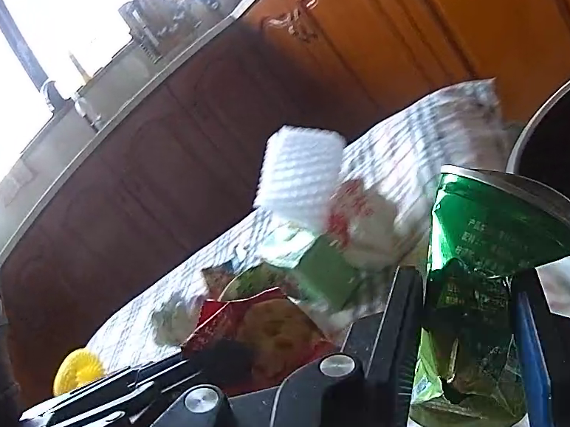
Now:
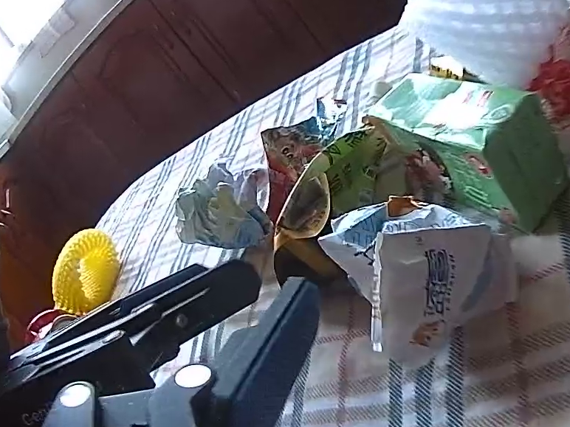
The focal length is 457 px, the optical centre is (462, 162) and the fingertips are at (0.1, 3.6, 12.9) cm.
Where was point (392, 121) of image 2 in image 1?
[267, 257]
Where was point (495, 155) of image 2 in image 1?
[305, 271]
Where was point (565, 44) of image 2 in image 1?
[337, 205]
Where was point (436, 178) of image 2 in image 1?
[294, 286]
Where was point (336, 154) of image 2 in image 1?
[243, 281]
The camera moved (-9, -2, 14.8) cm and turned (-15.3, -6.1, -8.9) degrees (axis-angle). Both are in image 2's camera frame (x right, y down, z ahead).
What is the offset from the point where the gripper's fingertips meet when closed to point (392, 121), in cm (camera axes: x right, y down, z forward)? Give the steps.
Match in image 1: (267, 257)
Lens distortion: too large to triangulate
Estimated depth ≈ 19.9 cm
Right of the camera = (x − centre x) × depth / focal length = (392 − 462) × 19.9 / 457 = -3.0 cm
Down from the camera = (y − centre y) × depth / focal length = (121 − 162) × 19.9 / 457 = -1.8 cm
Offset = (right, down, depth) − fingertips = (-3.0, -1.8, 19.9) − (0.1, 3.6, 12.9) = (-3.1, -5.4, 7.0) cm
Between the fingers? no
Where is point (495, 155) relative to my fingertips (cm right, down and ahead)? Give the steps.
Match in image 1: (305, 271)
Lens distortion: too large to triangulate
Estimated depth ≈ 15.7 cm
Right of the camera = (x − centre x) × depth / focal length = (495 − 462) × 15.7 / 457 = 1.1 cm
Down from the camera = (y − centre y) × depth / focal length = (155 − 162) × 15.7 / 457 = -0.2 cm
Offset = (right, down, depth) − fingertips = (1.1, -0.2, 15.7) − (0.1, 3.6, 12.9) = (1.0, -3.8, 2.8) cm
Between the fingers? no
